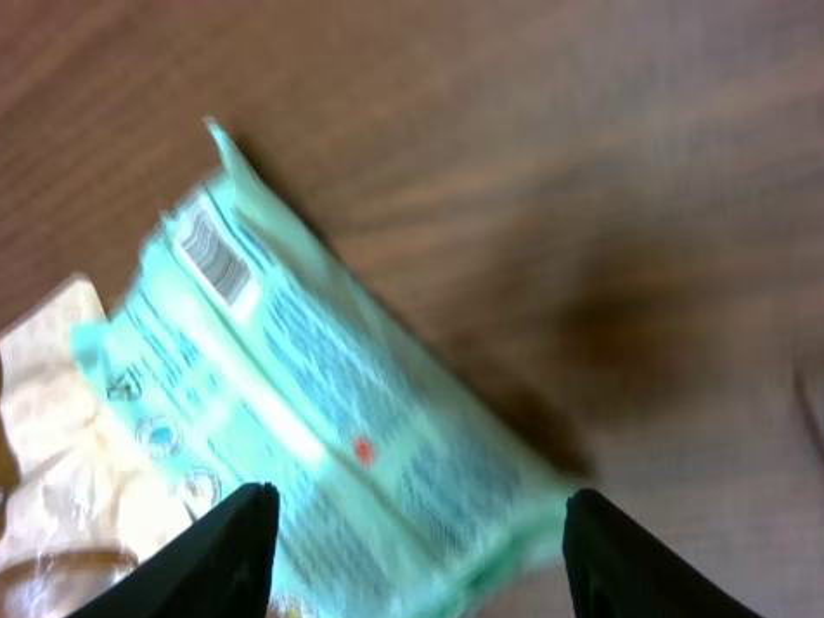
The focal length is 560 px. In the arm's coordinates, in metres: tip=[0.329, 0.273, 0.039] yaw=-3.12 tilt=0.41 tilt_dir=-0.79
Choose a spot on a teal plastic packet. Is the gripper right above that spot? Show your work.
Teal plastic packet: at (265, 379)
Spot straight below the gripper: (464, 451)
Error right in the image ≈ -0.047 m
Error up in the image ≈ 0.013 m
Image right, in the arm's axes = (cos(yaw), sin(yaw)) = (cos(-3.12), sin(-3.12)) = (-1.000, -0.022)
Image up, in the arm's axes = (-sin(yaw), cos(yaw)) = (0.022, -1.000)
Move = error right · image right + error up · image up = -0.047 · (-1.000, -0.022) + 0.013 · (0.022, -1.000) = (0.047, -0.012) m
Goal = tip + move = (0.329, 0.273) + (0.047, -0.012) = (0.376, 0.261) m
Distance to move = √(0.047² + (-0.012)²) = 0.049 m
Lined up (within 0.02 m)? 0.049 ≥ 0.02, so no
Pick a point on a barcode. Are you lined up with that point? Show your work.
Barcode: at (224, 267)
Spot straight below the gripper: (464, 451)
Error right in the image ≈ -0.058 m
Error up in the image ≈ 0.039 m
Image right, in the arm's axes = (cos(yaw), sin(yaw)) = (cos(-3.12), sin(-3.12)) = (-1.000, -0.022)
Image up, in the arm's axes = (-sin(yaw), cos(yaw)) = (0.022, -1.000)
Move = error right · image right + error up · image up = -0.058 · (-1.000, -0.022) + 0.039 · (0.022, -1.000) = (0.059, -0.038) m
Goal = tip + move = (0.329, 0.273) + (0.059, -0.038) = (0.388, 0.235) m
Distance to move = √(0.059² + (-0.038)²) = 0.070 m
Lined up (within 0.02 m)? 0.070 ≥ 0.02, so no
